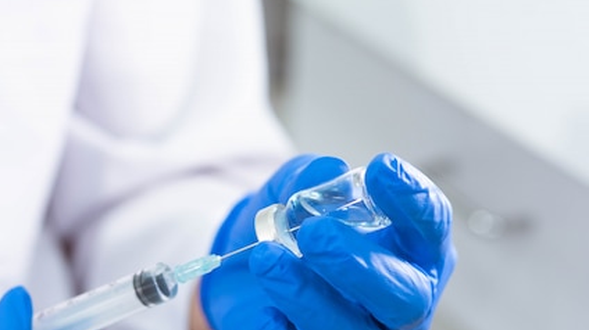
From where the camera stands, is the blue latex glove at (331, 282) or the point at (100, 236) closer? the blue latex glove at (331, 282)
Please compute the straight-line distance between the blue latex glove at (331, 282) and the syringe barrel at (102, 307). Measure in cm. 9.5 cm
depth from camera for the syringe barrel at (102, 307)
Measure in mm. 697 mm
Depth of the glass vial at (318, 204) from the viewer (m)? 0.659 m
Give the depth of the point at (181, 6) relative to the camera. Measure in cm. 86.0 cm
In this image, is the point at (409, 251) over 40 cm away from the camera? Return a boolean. true
